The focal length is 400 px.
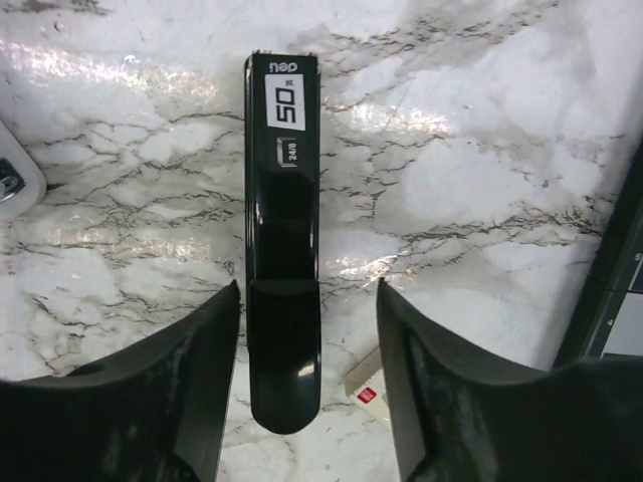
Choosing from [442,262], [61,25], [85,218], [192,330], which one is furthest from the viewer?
[442,262]

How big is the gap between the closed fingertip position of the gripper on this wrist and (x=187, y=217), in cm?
7.4

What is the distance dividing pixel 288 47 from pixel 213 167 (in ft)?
0.200

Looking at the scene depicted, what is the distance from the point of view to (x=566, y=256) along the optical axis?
0.706 feet

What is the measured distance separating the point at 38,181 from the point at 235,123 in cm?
8.7

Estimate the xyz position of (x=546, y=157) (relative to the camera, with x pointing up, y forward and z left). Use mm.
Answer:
(43, 196, -111)

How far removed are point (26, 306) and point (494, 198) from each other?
23.5cm

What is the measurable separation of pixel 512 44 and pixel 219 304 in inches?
6.70

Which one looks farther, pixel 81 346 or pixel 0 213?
pixel 81 346

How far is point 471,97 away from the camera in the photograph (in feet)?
0.599

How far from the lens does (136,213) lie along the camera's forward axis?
0.180 metres

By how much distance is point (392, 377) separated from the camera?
116 millimetres

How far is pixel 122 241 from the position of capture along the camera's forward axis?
18.3cm

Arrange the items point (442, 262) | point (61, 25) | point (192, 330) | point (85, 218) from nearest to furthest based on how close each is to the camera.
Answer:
point (192, 330)
point (61, 25)
point (85, 218)
point (442, 262)

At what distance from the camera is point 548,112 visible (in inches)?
7.45

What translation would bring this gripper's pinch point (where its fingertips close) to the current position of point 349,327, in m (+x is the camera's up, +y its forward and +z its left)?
(-0.026, 0.063, -0.019)

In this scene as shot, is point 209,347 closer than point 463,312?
Yes

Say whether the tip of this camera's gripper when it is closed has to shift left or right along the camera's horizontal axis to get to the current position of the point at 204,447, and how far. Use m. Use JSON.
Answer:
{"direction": "left", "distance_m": 0.025}

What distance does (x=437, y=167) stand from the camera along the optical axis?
0.191 metres

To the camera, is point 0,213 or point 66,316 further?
point 66,316

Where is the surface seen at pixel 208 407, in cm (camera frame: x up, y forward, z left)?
(-4.4, 10.6, 3.1)

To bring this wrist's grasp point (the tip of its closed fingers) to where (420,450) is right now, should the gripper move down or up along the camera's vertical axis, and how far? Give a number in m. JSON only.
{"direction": "down", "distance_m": 0.025}

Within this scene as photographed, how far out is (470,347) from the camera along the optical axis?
0.287 ft

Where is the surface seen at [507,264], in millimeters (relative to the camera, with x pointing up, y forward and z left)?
(-12, 212, -99)

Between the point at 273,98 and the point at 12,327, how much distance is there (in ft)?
0.557

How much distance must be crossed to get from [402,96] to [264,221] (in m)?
0.089

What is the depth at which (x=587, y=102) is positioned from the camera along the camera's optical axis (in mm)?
190
